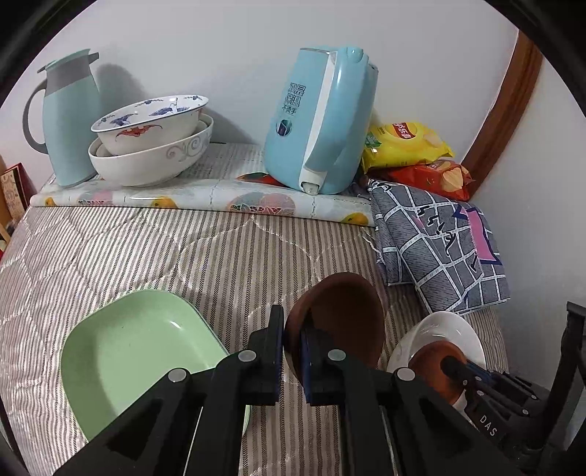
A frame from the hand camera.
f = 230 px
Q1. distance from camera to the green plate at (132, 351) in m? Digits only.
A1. 0.144

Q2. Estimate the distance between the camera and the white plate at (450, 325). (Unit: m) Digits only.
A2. 0.177

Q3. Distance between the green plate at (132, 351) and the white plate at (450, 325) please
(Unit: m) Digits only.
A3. 0.299

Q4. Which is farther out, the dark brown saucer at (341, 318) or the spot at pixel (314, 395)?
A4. dark brown saucer at (341, 318)

